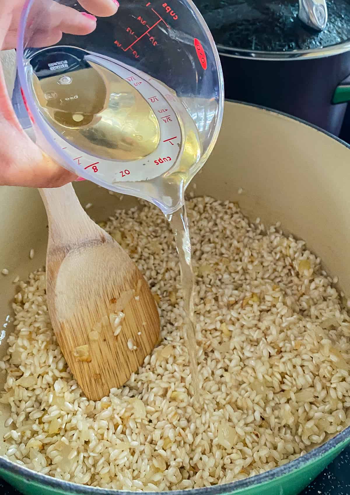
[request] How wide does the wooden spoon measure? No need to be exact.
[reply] 6 centimetres
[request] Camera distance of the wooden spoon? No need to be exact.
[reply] 42 centimetres
